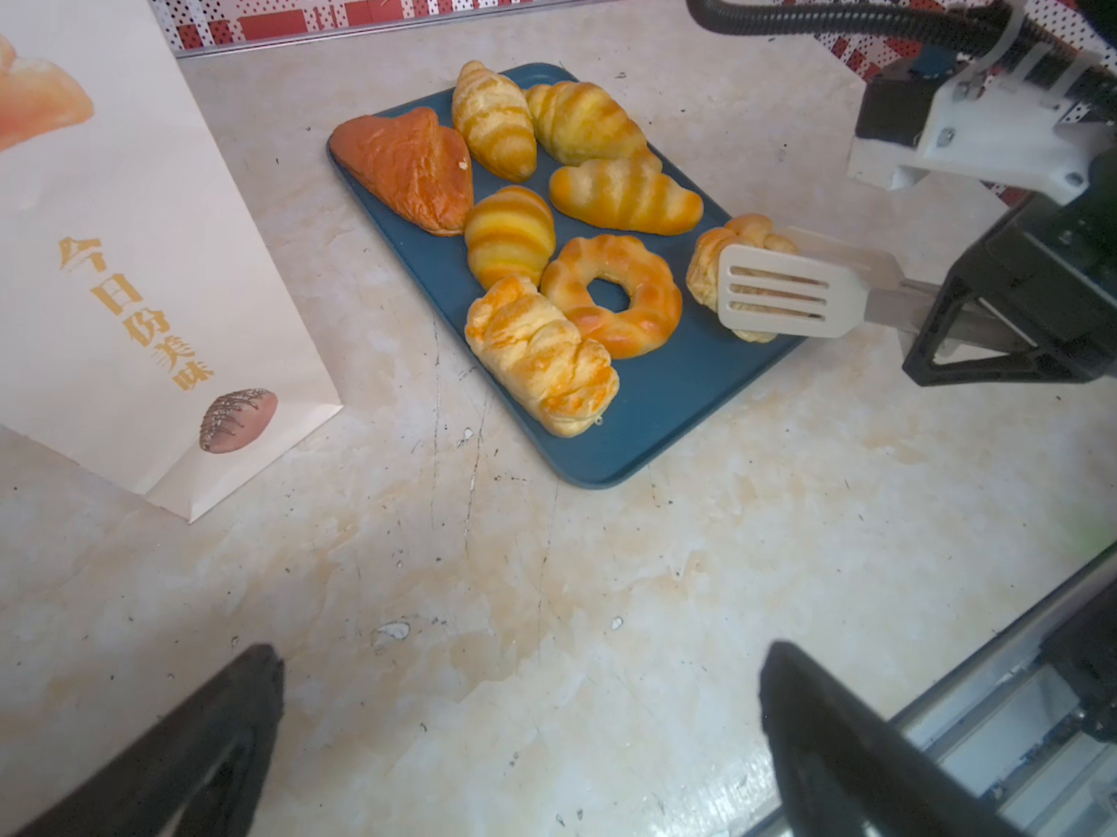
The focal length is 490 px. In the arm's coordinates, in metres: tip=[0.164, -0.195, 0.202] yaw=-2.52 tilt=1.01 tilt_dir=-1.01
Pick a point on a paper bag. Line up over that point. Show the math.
Paper bag: pixel (44, 260)
Going straight down, the gripper lands at: (478, 701)
Offset right in the image ≈ -0.151 m
Offset up in the image ≈ 0.113 m
Image right, in the arm's axes = (cos(yaw), sin(yaw)) = (cos(-2.52), sin(-2.52)) = (-0.813, -0.582)
Image up, in the arm's axes = (-sin(yaw), cos(yaw)) = (0.582, -0.813)
Move = offset right × image right + offset up × image up = -0.151 × (-0.813, -0.582) + 0.113 × (0.582, -0.813) = (0.189, -0.004) m
Goal = tip + move = (0.164, -0.195) + (0.189, -0.004) = (0.353, -0.199) m
Length of the move = √(0.189² + (-0.004)²) = 0.189 m
Already lined up (within 0.02 m)? 0.189 ≥ 0.02, so no
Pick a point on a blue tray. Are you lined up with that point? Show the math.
Blue tray: pixel (677, 382)
Going straight down, the gripper lands at: (478, 701)
Offset right in the image ≈ 0.139 m
Offset up in the image ≈ 0.188 m
Image right, in the arm's axes = (cos(yaw), sin(yaw)) = (cos(-2.52), sin(-2.52)) = (-0.813, -0.582)
Image up, in the arm's axes = (-sin(yaw), cos(yaw)) = (0.582, -0.813)
Move = offset right × image right + offset up × image up = 0.139 × (-0.813, -0.582) + 0.188 × (0.582, -0.813) = (-0.004, -0.234) m
Goal = tip + move = (0.164, -0.195) + (-0.004, -0.234) = (0.160, -0.429) m
Length of the move = √((-0.004)² + (-0.234)²) = 0.234 m
Lined up (within 0.02 m)? 0.234 ≥ 0.02, so no
